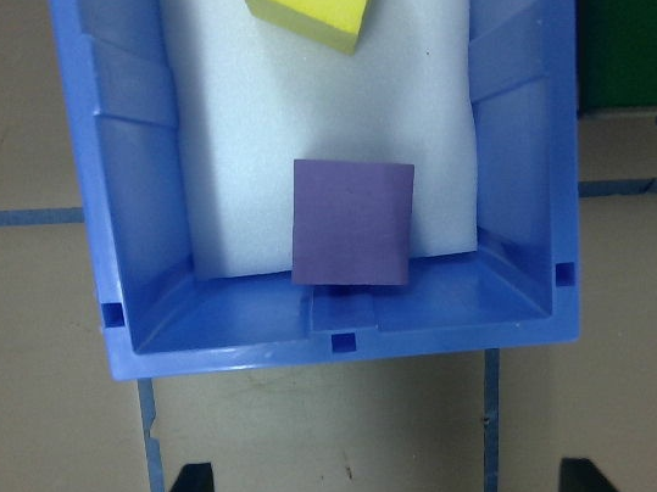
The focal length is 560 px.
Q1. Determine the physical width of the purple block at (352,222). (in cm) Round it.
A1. Roughly 6 cm.

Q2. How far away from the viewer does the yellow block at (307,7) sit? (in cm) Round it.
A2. Its depth is about 26 cm.

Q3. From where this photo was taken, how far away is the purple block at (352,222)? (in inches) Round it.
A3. 11 in from the camera.

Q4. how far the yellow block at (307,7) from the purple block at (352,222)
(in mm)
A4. Straight line: 102 mm.

